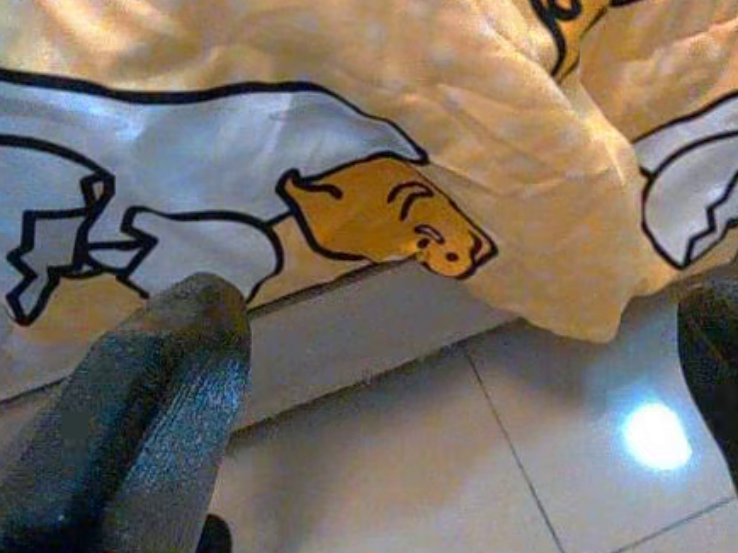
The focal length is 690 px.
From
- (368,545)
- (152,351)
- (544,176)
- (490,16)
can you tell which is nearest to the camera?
(152,351)

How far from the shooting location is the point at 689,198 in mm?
496

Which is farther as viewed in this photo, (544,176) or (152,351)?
(544,176)

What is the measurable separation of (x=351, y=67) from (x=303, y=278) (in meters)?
0.175

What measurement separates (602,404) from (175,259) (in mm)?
521

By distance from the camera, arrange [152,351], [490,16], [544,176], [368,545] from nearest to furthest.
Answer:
[152,351]
[490,16]
[544,176]
[368,545]

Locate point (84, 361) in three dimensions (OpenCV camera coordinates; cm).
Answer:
(-3.0, 0.9, 7.6)

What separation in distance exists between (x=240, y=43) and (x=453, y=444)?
0.543m

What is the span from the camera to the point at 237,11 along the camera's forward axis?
29.6 centimetres

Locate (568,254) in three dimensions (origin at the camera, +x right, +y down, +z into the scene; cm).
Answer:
(12.0, -1.3, 41.1)

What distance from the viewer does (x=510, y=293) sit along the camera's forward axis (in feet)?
1.570

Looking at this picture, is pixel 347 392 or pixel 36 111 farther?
pixel 347 392

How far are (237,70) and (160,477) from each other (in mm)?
277

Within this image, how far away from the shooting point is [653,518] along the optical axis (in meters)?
0.699

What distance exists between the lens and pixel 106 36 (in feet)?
0.963

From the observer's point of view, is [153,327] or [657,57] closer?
[153,327]

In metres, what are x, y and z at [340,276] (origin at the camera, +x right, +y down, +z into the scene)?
(-0.021, 0.000, 0.525)

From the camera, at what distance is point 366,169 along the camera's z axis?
39.8cm

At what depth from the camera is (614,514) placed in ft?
2.307

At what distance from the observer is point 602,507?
70.7cm

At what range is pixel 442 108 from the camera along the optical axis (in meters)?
0.330

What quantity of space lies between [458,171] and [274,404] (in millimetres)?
443

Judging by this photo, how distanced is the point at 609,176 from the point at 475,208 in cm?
7.9
